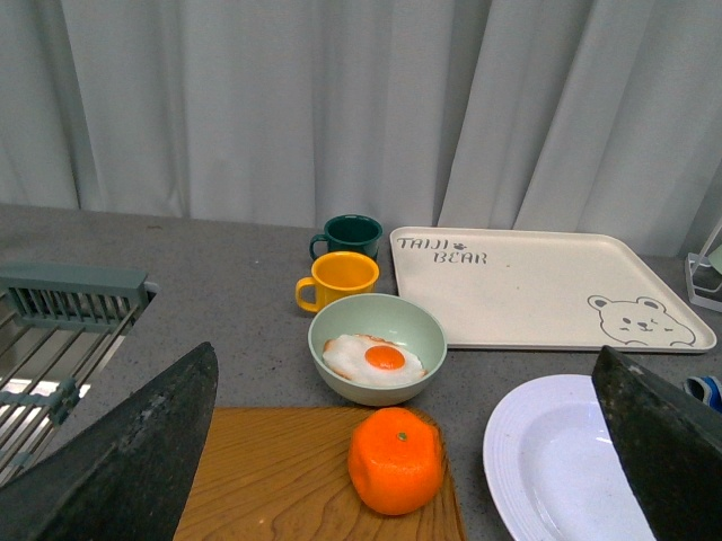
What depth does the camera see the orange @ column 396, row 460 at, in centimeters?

Close to 31.5 cm.

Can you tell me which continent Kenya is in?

Kenya is in Africa.

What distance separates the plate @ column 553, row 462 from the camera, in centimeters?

Roughly 39.0 cm from the viewpoint.

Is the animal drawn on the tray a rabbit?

No, the animal drawn on the tray is a bear.

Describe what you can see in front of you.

I see a grey tabletop with a green mug, a yellow mug, a pale green bowl holding a fried egg, a cream tray and a white plate. An orange fruit sits on a wooden board between my dark gripper fingers, and there is a rack on the left. A light grey curtain hangs behind everything.

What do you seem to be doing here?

I seem to be getting ready to pick up or move one of the kitchen items on the table, though I'm not holding anything yet.

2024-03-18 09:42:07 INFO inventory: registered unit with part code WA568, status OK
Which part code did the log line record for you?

The log line recorded the part code WA568.

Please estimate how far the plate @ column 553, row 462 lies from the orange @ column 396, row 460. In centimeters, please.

approx 16.5 cm

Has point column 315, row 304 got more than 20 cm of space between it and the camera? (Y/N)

Y

